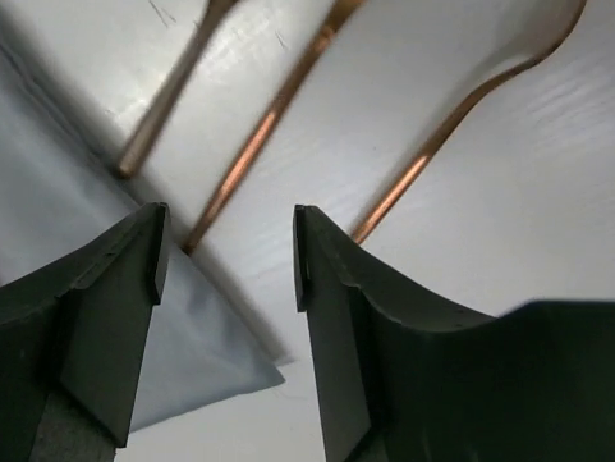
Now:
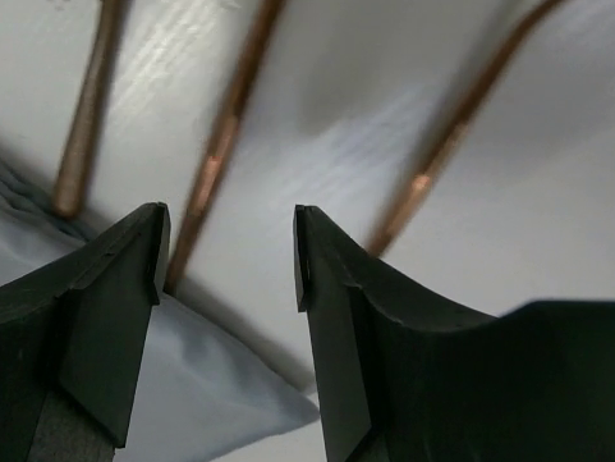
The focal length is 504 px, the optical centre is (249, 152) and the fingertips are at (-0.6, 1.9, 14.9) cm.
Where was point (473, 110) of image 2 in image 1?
[435, 148]
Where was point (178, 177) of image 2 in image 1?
[216, 161]
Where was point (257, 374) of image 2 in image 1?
[242, 336]
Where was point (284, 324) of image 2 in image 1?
[270, 298]
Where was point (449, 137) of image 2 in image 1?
[415, 165]
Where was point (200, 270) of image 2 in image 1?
[214, 241]
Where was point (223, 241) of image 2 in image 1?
[237, 219]
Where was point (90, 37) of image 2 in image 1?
[181, 49]
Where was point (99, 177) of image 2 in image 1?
[157, 151]
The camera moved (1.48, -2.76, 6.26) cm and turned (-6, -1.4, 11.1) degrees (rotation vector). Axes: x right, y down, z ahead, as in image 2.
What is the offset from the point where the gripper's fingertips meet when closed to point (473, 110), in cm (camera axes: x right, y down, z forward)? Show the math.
Same point in image 1: (435, 148)
Lens distortion: small
With the camera's turn undone = (435, 148) rotated by (6, 1.4, -11.1) degrees = (442, 57)
Parallax in y = 57 − 110 = -53 px
Pixels from centre = 57 − 152 = -95 px
Depth = (focal length × move down − pixels from centre × move ahead) ÷ parallax = (504 × (-2.76) − (-95) × 6.26) ÷ (-53) = (-1391.04 − (-594.7)) ÷ (-53) = -796.34 ÷ (-53) = 15.0 cm
Right of the camera = (x − centre x) × depth ÷ focal length = (473 − 249) × 15.0 ÷ 504 = 6.7 cm
Down from the camera = (y − centre y) × depth ÷ focal length = (110 − 152) × 15.0 ÷ 504 = -1.2 cm
From the fingertips = (right, down, depth) − fingertips = (6.7, -1.2, 15.0) − (-0.6, 1.9, 14.9) = (7.3, -3.1, 0.1) cm
Would closing now pinch that exact spot? no
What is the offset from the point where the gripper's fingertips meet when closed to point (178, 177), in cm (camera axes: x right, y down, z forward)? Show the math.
Same point in image 1: (216, 161)
Lens distortion: small
With the camera's turn undone = (216, 161) rotated by (6, 1.4, -11.1) degrees = (225, 113)
Parallax in y = 113 − 177 = -64 px
Pixels from centre = 113 − 152 = -39 px
Depth = (focal length × move down − pixels from centre × move ahead) ÷ parallax = (504 × (-2.76) − (-39) × 6.26) ÷ (-64) = (-1391.04 − (-244.14)) ÷ (-64) = -1146.9 ÷ (-64) = 17.9 cm
Right of the camera = (x − centre x) × depth ÷ focal length = (178 − 249) × 17.9 ÷ 504 = -2.5 cm
Down from the camera = (y − centre y) × depth ÷ focal length = (177 − 152) × 17.9 ÷ 504 = 0.9 cm
From the fingertips = (right, down, depth) − fingertips = (-2.5, 0.9, 17.9) − (-0.6, 1.9, 14.9) = (-1.9, -1.0, 3.0) cm
Would closing now pinch that exact spot? no
